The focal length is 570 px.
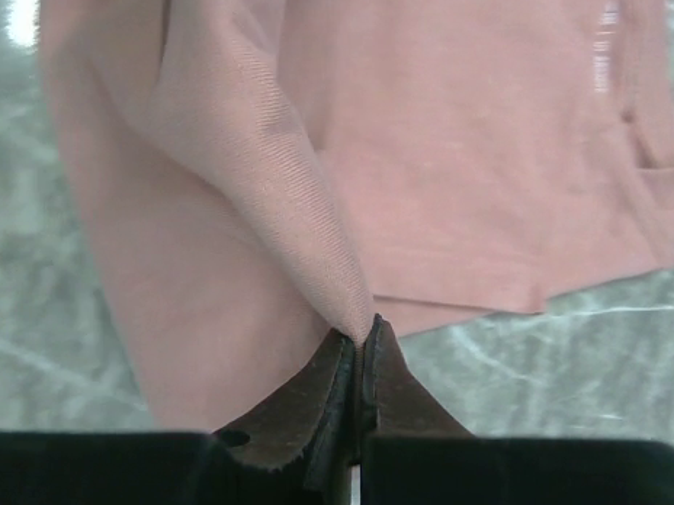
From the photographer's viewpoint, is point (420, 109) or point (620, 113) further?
point (620, 113)

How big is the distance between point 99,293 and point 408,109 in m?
0.15

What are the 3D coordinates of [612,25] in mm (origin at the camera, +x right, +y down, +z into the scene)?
(134, -111, 269)

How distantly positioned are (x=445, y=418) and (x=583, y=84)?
0.785 feet

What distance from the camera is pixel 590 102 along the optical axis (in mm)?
272

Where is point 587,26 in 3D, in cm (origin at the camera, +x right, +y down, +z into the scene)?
(12.0, -10.9, 26.6)

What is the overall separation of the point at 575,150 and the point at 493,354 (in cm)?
11.2

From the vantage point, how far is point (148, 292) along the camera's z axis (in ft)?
0.74

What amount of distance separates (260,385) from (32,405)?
0.353 feet

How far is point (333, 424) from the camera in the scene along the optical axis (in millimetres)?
81

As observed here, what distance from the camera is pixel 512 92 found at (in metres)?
0.26

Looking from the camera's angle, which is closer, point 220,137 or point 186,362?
point 220,137

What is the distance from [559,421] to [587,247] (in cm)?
10.2

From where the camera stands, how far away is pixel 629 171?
282 mm

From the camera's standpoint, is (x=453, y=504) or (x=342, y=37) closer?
(x=453, y=504)

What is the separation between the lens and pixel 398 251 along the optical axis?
25.3 centimetres

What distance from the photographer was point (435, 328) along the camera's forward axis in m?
0.28

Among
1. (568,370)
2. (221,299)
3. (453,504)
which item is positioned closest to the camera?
(453,504)

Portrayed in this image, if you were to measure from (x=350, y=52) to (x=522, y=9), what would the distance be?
84 mm

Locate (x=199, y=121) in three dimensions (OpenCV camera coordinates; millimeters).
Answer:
(-35, -33, 149)

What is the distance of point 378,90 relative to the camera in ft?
0.82

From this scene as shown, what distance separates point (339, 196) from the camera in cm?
25.1

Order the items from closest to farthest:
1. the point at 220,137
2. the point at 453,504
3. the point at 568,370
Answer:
the point at 453,504 < the point at 220,137 < the point at 568,370
